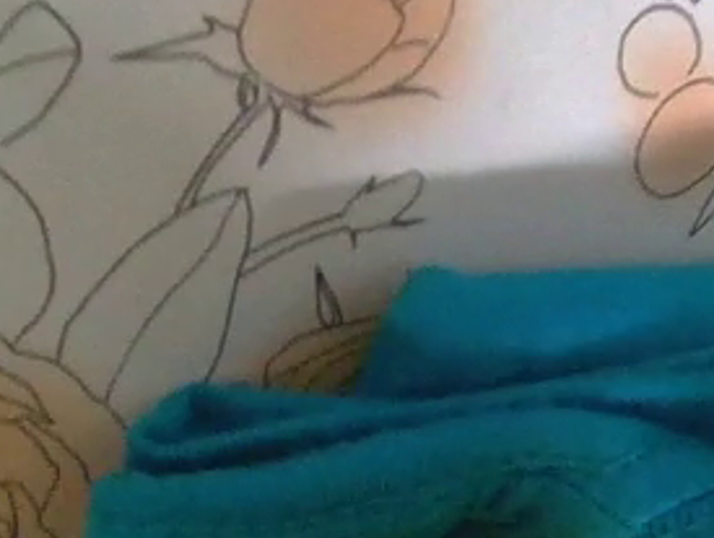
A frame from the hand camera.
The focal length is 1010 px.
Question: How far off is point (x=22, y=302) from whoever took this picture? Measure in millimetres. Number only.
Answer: 76

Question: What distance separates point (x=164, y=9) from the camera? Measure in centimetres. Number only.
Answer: 7.2

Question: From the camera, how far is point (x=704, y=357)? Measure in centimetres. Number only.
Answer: 9.7

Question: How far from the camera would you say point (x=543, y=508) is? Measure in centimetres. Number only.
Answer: 8.5

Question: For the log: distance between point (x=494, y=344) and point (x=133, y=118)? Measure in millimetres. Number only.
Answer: 37

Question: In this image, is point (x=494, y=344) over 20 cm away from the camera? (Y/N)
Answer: N

